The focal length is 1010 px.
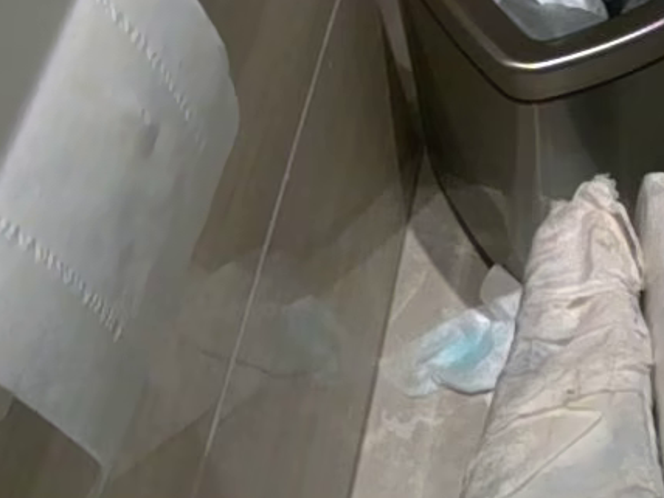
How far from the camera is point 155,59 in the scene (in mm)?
240

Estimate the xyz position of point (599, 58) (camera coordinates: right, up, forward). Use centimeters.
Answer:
(16.0, 11.4, 58.7)

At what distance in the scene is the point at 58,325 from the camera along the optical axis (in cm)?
21.8

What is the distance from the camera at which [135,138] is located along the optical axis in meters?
0.237

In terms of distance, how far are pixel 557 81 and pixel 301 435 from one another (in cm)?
28.2

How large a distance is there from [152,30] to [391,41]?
1.951ft

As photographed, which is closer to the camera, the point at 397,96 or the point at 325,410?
the point at 325,410

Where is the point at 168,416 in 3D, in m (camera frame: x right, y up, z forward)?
(-0.074, -0.079, 0.496)

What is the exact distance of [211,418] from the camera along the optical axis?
0.541m

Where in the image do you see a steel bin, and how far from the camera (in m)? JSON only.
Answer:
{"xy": [557, 25], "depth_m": 0.654}

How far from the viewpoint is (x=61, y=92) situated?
0.218 meters

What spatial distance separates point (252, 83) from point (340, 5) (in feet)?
0.516

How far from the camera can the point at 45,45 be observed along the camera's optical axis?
21.8 cm

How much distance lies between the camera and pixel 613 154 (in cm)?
66.2

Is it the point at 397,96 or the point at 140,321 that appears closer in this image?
the point at 140,321

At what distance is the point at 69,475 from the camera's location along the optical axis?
425 mm

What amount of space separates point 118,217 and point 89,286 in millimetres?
17

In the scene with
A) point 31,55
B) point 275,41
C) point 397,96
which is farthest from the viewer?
point 397,96
